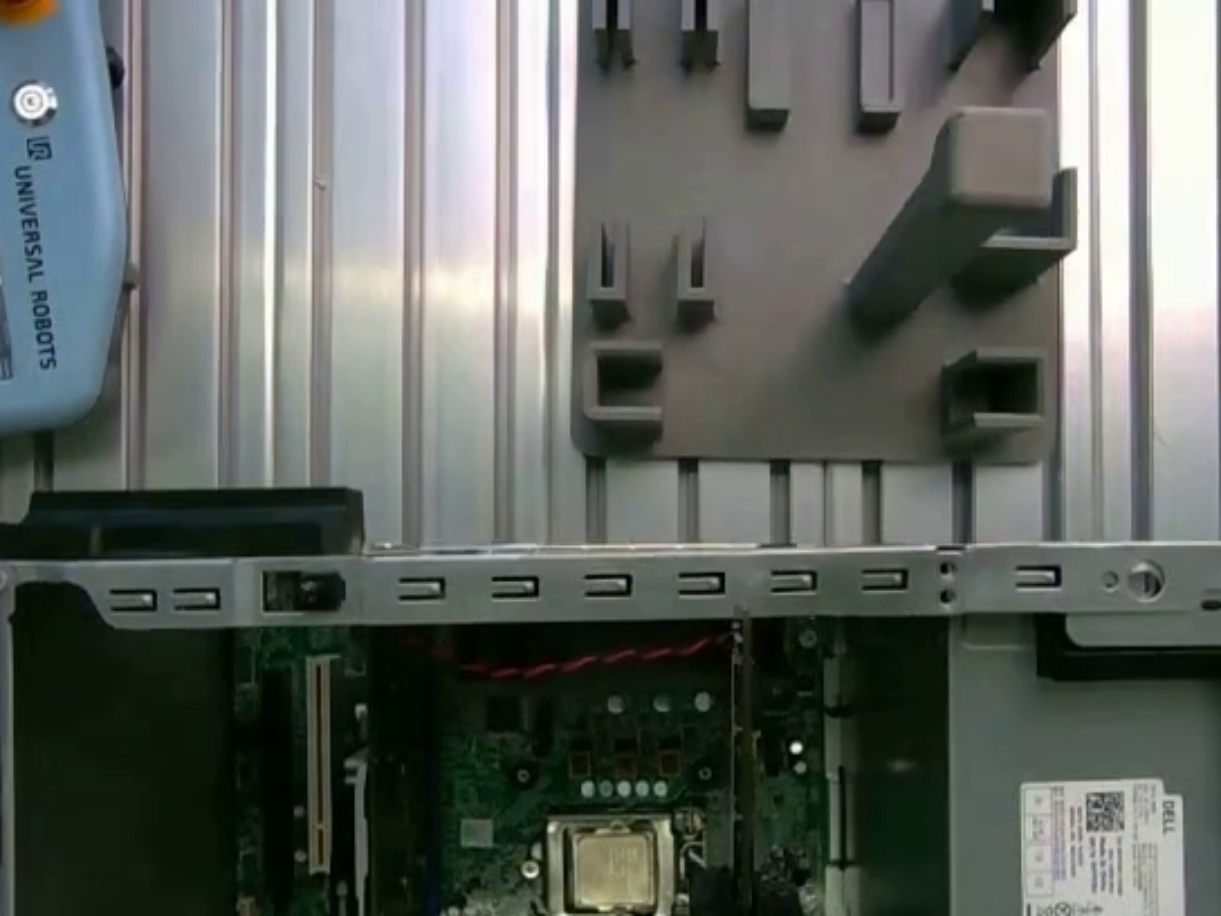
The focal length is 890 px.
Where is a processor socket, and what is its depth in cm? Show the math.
Pixel: (611, 874)
Edges: (546, 868), (674, 868)
Size in the image = 674 - 546 = 128 px
Actual size ~ 5.2 cm
Depth = focal length * actual size / size in the image = 890 * 5.2 / 128 = 36.2 cm
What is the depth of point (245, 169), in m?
0.38
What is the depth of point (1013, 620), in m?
0.23
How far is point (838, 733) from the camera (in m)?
0.38
